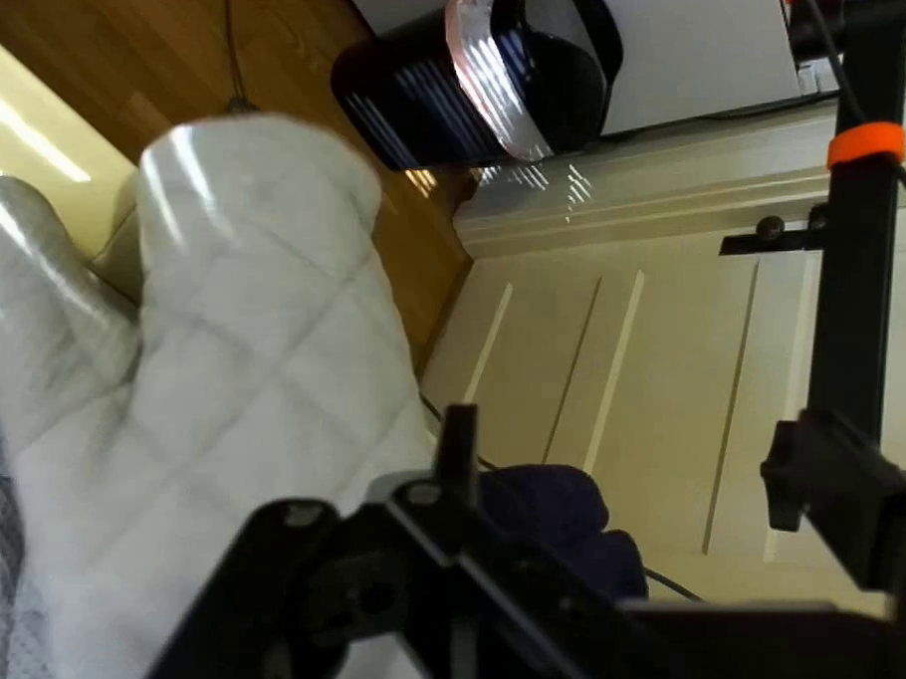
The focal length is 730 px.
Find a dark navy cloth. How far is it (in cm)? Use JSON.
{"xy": [540, 499], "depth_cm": 48.0}
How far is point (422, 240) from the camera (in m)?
1.884
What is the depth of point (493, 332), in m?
1.808
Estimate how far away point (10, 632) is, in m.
0.247
